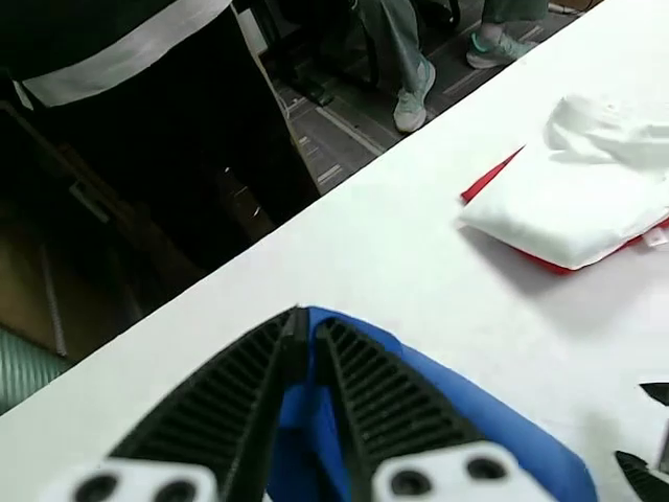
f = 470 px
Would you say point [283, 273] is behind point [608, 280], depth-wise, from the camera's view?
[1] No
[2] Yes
2
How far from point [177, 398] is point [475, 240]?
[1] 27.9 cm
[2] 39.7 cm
2
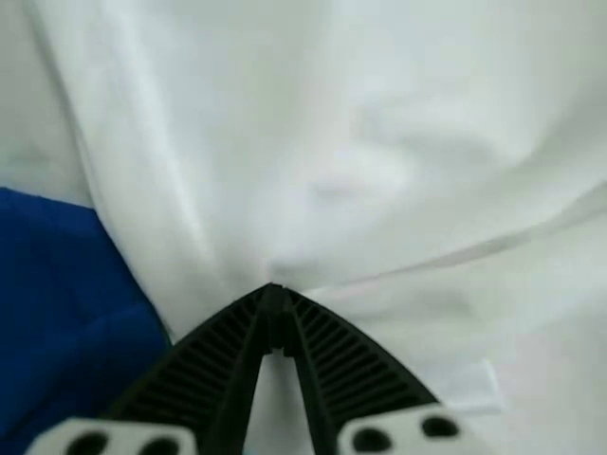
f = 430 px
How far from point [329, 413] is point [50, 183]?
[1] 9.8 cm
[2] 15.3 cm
1
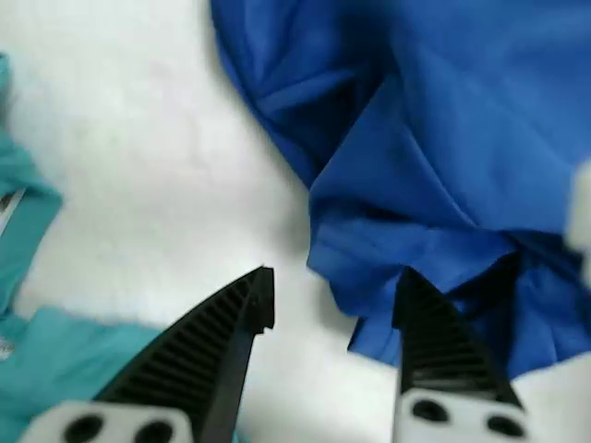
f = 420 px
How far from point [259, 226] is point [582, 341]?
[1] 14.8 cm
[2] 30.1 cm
1
